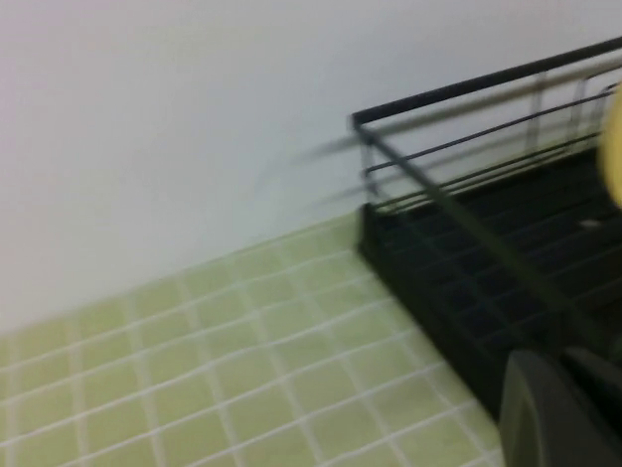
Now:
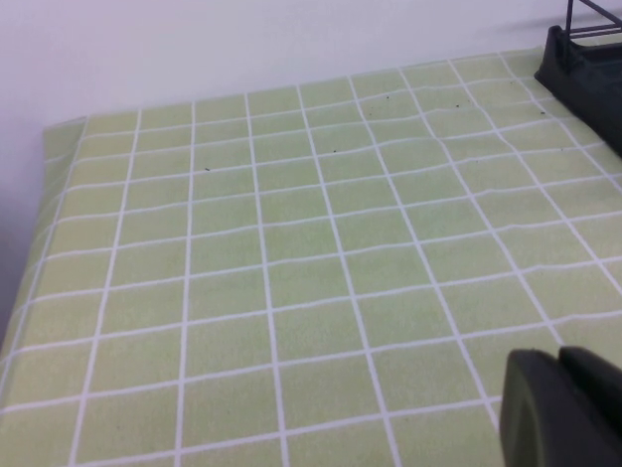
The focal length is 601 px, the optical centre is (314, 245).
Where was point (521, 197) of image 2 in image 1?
[348, 413]
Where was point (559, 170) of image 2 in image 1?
[380, 369]
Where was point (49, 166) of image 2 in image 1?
out of view
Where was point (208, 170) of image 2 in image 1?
[30, 433]
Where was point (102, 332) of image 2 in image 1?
out of view
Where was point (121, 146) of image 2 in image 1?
out of view
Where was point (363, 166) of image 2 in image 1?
[195, 396]
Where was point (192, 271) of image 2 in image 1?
out of view
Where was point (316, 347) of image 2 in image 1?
out of view
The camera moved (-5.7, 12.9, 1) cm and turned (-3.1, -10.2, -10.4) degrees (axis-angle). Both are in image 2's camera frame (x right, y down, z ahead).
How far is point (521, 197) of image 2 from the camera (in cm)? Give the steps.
In image 1: (348, 413)
Lens distortion: small
With the camera's turn undone = (348, 413) rotated by (3.1, 10.2, 10.4) degrees = (427, 395)
Disparity in y = 395 - 197 = 198 px
Pixels from centre = 395 - 245 = 150 px
Depth = (focal length * move down - pixels from centre * move ahead) / disparity = (601 * 12.9 - 150 * 1) / 198 = (7752.9 - 150) / 198 = 7602.9 / 198 = 38.4 cm
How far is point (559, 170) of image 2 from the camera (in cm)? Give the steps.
In image 1: (380, 369)
Lens distortion: small
With the camera's turn undone = (380, 369) rotated by (3.1, 10.2, 10.4) degrees = (468, 359)
Disparity in y = 359 - 170 = 189 px
Pixels from centre = 359 - 245 = 114 px
Depth = (focal length * move down - pixels from centre * move ahead) / disparity = (601 * 12.9 - 114 * 1) / 189 = (7752.9 - 114) / 189 = 7638.9 / 189 = 40.4 cm
